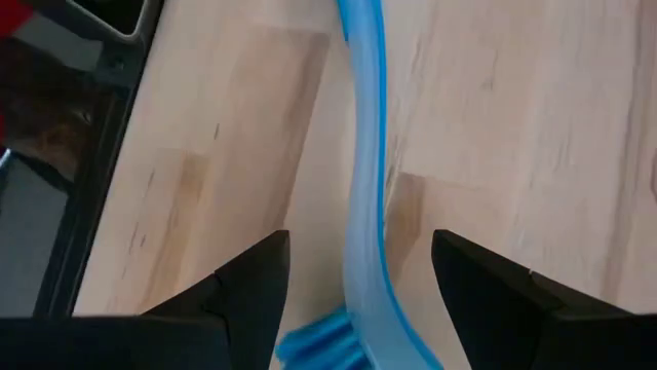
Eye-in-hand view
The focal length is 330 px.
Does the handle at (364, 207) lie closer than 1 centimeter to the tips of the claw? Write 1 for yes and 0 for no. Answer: 0
